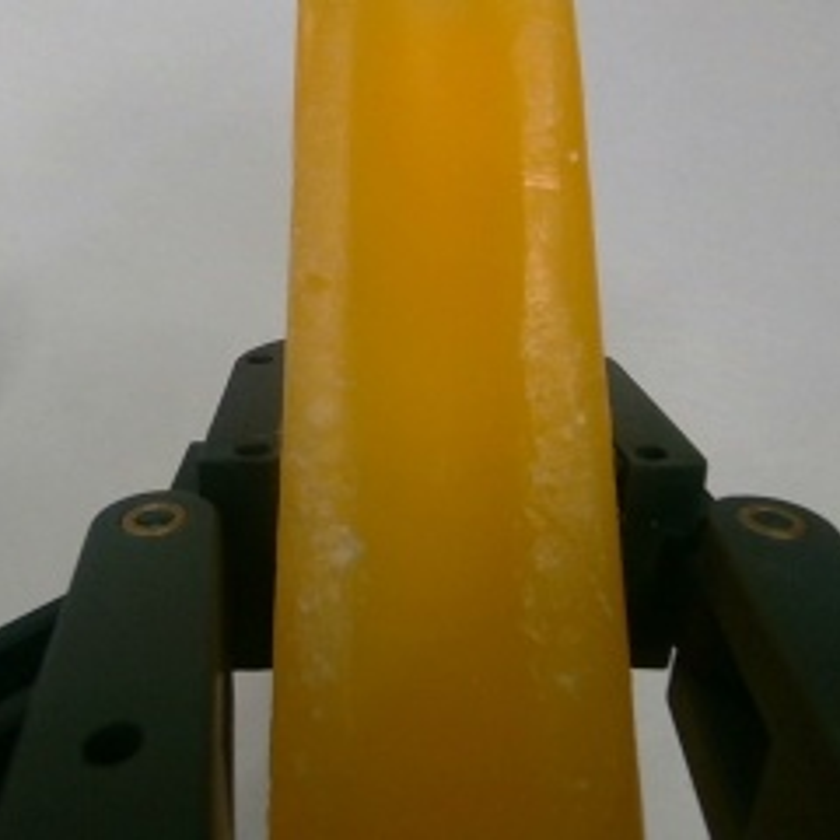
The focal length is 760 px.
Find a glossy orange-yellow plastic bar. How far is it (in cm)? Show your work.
Pixel: (449, 656)
Edges: (285, 420), (607, 420)
Apparent size = 607 - 285 = 322 px
True size ≈ 3.2 cm
Distance from the camera = focal length * true size / apparent size = 760 * 3.2 / 322 = 7.6 cm
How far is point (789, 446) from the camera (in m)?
0.209
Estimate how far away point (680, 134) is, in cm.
23.4
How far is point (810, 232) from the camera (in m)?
0.228
